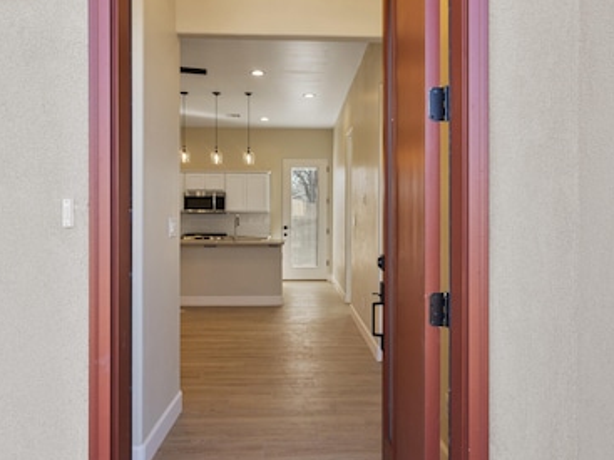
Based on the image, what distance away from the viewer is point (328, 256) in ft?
36.6

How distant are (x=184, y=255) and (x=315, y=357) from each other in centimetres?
328

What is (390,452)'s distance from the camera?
2.48 metres

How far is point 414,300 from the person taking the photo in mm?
1913

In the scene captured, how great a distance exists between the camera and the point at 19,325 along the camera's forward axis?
1400mm

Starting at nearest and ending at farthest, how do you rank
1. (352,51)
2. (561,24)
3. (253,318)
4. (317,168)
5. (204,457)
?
(561,24), (204,457), (352,51), (253,318), (317,168)

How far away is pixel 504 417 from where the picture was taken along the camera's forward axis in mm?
1404

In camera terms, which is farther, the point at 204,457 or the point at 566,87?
the point at 204,457

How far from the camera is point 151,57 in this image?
3.11 metres

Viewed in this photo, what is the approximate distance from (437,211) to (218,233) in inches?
387

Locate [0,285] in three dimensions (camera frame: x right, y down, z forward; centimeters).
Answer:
(-79, 14, 140)

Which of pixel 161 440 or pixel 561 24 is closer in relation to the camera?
pixel 561 24

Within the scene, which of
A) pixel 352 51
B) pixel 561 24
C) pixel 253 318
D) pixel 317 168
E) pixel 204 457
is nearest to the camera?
pixel 561 24

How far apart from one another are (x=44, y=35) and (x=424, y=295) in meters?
1.33

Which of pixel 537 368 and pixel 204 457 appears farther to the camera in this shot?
pixel 204 457

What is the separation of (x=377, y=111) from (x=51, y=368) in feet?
12.7

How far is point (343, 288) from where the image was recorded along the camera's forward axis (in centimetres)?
849

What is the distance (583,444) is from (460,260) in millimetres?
488

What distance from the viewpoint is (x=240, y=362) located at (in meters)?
5.06

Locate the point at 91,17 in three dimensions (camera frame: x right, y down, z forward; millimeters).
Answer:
(-559, -552, 1343)

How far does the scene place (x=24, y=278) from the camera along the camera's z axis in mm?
1395

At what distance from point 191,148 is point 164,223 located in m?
7.61

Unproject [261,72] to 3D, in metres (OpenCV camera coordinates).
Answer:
(-0.54, -1.89, 6.26)
